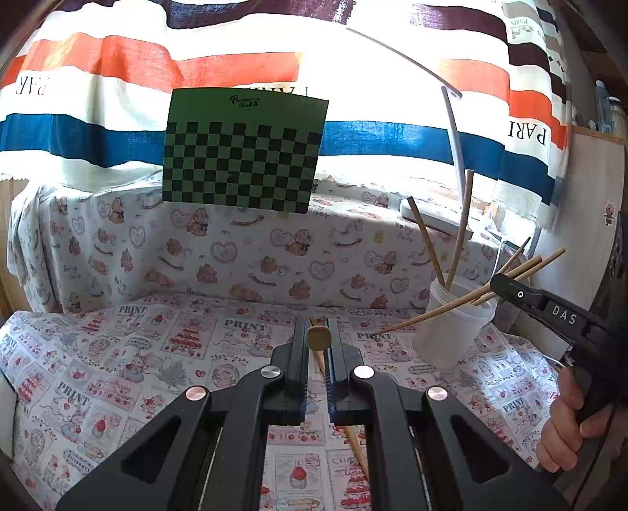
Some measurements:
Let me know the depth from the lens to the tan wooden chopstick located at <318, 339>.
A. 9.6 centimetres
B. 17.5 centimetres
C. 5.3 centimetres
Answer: A
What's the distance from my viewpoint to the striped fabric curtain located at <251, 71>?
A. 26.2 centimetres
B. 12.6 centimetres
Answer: A
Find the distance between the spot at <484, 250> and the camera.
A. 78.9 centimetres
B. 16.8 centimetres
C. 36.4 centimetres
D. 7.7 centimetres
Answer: C
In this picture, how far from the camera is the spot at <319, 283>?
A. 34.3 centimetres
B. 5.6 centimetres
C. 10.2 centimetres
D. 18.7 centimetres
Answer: A
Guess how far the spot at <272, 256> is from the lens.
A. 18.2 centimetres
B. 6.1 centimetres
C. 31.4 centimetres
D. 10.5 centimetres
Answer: C
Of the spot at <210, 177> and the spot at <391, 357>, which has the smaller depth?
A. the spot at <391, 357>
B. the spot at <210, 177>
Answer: B
